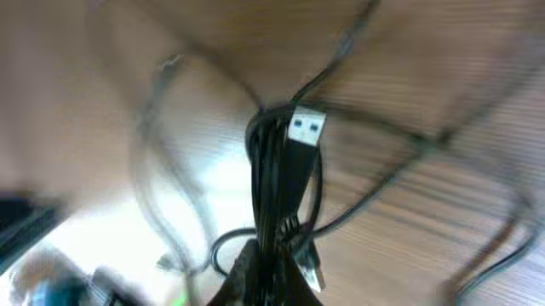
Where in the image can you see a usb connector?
(306, 130)

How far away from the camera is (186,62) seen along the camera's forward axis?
0.222 metres

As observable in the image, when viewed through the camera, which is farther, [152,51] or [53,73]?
[53,73]

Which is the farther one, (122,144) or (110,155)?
(110,155)

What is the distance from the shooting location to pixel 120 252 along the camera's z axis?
0.490 metres

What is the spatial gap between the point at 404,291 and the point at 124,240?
1.434ft

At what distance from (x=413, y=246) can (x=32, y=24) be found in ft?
1.822

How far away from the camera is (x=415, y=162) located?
0.138 m

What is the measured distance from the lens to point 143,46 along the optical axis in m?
0.251

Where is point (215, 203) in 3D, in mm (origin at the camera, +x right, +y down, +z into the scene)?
(-50, 48, 257)

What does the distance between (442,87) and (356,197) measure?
2.96 inches

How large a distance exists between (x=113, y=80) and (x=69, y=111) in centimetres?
18.3

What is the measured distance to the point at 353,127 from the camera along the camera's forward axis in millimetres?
153

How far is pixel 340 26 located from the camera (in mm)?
140

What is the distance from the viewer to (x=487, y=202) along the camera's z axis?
12.5cm

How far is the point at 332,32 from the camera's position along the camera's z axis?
144 mm

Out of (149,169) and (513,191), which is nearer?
(513,191)

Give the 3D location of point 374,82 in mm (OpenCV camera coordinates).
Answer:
(52, -35, 139)
